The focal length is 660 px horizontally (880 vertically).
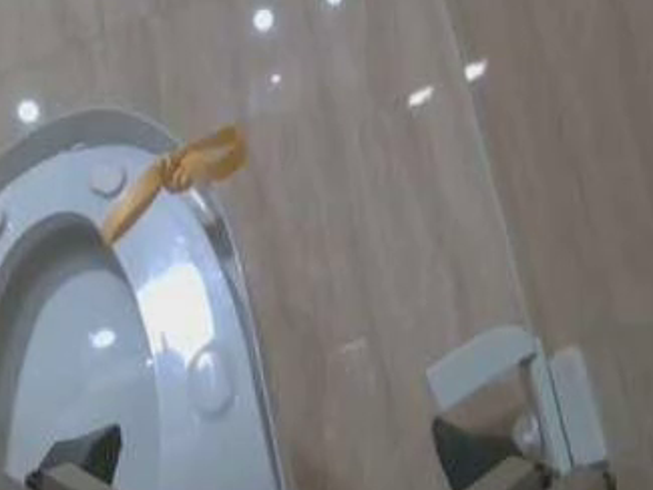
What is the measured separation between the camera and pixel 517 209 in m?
0.783

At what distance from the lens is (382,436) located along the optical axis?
32.19 inches

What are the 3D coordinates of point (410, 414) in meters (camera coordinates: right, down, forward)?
(0.102, 0.157, 0.820)

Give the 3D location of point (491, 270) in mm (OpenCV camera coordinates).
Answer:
(203, 24, 838)

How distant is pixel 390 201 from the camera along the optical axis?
86.6 cm

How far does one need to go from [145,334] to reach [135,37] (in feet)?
1.558

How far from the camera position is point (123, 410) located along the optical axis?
56.9cm

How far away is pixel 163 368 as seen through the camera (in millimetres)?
515

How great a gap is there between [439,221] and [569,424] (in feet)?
0.860

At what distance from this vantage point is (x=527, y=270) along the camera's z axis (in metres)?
0.784

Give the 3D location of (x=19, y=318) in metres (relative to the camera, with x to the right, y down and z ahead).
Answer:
(-0.300, 0.054, 0.608)

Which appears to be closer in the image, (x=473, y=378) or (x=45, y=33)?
(x=473, y=378)

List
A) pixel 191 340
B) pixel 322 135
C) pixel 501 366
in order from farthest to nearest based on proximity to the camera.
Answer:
pixel 322 135 > pixel 501 366 > pixel 191 340

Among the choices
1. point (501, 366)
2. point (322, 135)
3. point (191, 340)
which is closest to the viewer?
point (191, 340)

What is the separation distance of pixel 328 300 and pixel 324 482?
0.172 m

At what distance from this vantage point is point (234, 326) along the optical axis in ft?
1.688

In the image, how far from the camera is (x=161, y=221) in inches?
22.73

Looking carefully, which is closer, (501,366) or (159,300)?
(159,300)

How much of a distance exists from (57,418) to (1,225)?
15.6 centimetres

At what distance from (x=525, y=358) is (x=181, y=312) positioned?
14.33 inches

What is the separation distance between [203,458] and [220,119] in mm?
501

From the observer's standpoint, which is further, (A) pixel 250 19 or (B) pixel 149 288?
(A) pixel 250 19

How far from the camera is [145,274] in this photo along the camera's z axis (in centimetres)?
55.8
